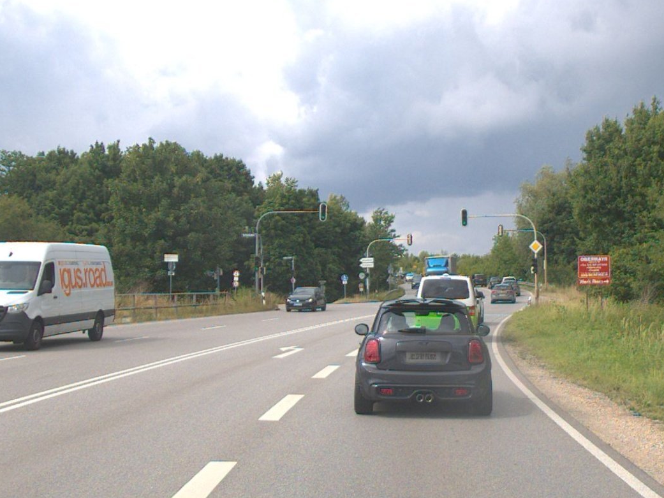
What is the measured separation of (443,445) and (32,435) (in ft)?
14.3

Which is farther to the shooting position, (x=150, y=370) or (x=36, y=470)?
(x=150, y=370)

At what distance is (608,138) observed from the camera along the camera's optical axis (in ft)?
186

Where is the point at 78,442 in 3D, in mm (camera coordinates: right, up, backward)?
(-2567, -1864, -10511)

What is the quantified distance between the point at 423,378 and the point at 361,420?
0.90 meters

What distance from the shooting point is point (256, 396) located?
49.0 feet

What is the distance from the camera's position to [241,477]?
27.9 feet

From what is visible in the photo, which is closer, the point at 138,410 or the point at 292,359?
the point at 138,410

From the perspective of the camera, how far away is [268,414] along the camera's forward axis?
41.8ft

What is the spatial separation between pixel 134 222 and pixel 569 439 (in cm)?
5520

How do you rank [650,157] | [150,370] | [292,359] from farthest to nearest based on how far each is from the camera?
[650,157] → [292,359] → [150,370]

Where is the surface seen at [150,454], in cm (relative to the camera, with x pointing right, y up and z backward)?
(-170, -184, -971)

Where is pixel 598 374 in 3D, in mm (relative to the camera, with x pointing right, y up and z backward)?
(4869, -2181, -18545)

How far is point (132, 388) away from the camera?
53.0 ft

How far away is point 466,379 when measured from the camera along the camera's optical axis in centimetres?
1208

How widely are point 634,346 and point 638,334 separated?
14.2ft

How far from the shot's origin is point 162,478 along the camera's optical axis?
844 centimetres

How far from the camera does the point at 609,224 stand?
56454 millimetres

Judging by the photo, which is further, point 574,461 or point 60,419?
point 60,419

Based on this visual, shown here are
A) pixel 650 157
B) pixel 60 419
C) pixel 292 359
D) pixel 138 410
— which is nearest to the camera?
pixel 60 419

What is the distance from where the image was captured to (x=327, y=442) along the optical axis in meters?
10.5

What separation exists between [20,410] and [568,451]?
718cm

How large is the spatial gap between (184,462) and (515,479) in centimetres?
294
